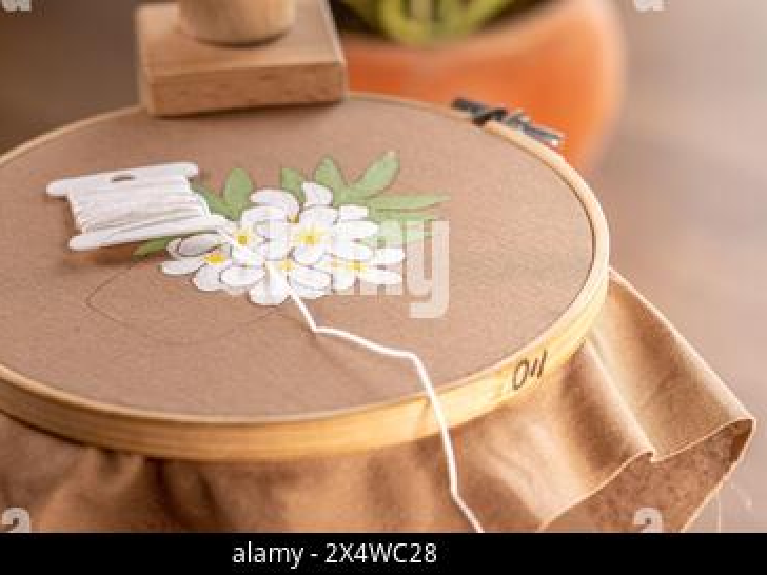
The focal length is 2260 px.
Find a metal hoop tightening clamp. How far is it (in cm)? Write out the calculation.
Pixel: (508, 121)
Endpoints: (454, 102), (563, 137)
Size in pixels = √((563 - 454)² + (137 - 102)²) = 114 px
Physical size ≈ 4.0 cm
Distance from the camera = focal length · physical size / size in pixels = 2260 · 4.0 / 114 = 79.3 cm
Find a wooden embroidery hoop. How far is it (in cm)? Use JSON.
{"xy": [270, 430], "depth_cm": 62.2}
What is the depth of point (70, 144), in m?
0.763
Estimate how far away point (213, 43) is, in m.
0.790
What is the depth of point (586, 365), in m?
0.673
